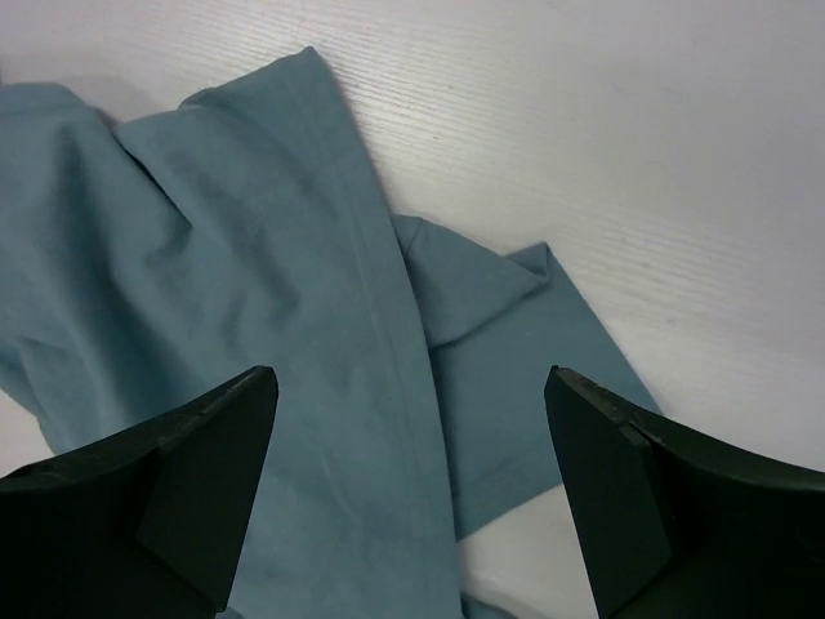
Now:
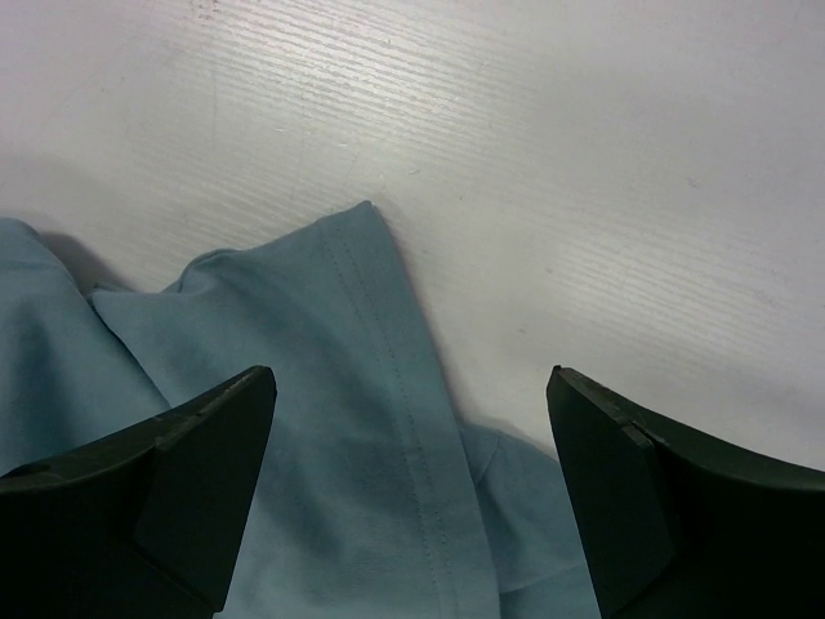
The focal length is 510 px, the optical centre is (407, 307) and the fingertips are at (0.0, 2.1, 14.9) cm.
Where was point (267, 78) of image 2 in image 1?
out of view
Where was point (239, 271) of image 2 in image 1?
[218, 101]
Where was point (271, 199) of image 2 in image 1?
[230, 40]
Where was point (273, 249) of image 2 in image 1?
[243, 84]
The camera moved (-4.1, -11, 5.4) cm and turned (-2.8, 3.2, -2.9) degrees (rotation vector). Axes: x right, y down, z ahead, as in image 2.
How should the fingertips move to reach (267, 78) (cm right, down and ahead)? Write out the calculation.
Match in image 1: out of view, so can't triangulate
Depth by eye ≈ 19.5 cm
Right of the camera ≈ -5.4 cm
Down from the camera ≈ -8.9 cm
Offset = (right, down, depth) - fingertips = (-5.4, -8.9, 19.5) - (0.0, 2.1, 14.9) = (-5.4, -11.0, 4.6) cm
If I closed now, would that point be between the fingertips? no
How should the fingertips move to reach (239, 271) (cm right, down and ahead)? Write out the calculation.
Match in image 1: (218, 101)
Lens distortion: small
With the camera's turn undone = (218, 101) rotated by (2.8, -3.2, 2.9) degrees = (192, 56)
Parallax in y = 56 - 271 = -215 px
Pixels from centre = 56 - 307 = -251 px
Depth = (focal length × move down - pixels from centre × move ahead) / parallax = (510 × (-11) - (-251) × 5.4) / (-215) = (-5610 - (-1355.4)) / (-215) = -4254.6 / (-215) = 19.8 cm
Right of the camera = (x - centre x) × depth / focal length = (239 - 407) × 19.8 / 510 = -6.5 cm
Down from the camera = (y - centre y) × depth / focal length = (271 - 307) × 19.8 / 510 = -1.4 cm
Offset = (right, down, depth) - fingertips = (-6.5, -1.4, 19.8) - (0.0, 2.1, 14.9) = (-6.5, -3.5, 4.9) cm
If I closed now, would that point be between the fingertips? no
